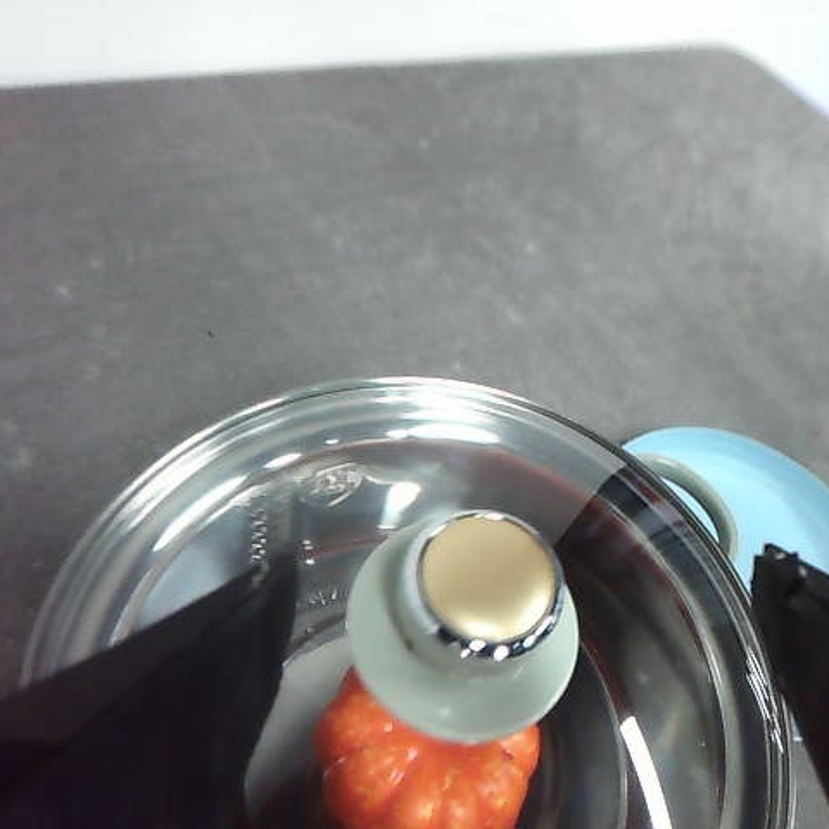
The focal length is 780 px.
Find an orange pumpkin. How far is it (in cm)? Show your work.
Pixel: (427, 769)
Edge pixels: (316, 740), (522, 800)
Span in pixels = √((522 − 316)² + (800 − 740)²) = 215 px
Real span ≈ 7.1 cm
Depth = focal length × real span / span in pixels = 780 × 7.1 / 215 = 25.8 cm
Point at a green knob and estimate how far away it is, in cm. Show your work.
Pixel: (463, 622)
Edge pixels: (429, 520), (496, 738)
Span in pixels = √((496 − 429)² + (738 − 520)²) = 228 px
Real span ≈ 6.3 cm
Depth = focal length × real span / span in pixels = 780 × 6.3 / 228 = 21.6 cm
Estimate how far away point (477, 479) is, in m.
0.338
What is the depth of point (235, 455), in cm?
28.6
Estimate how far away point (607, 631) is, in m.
0.351
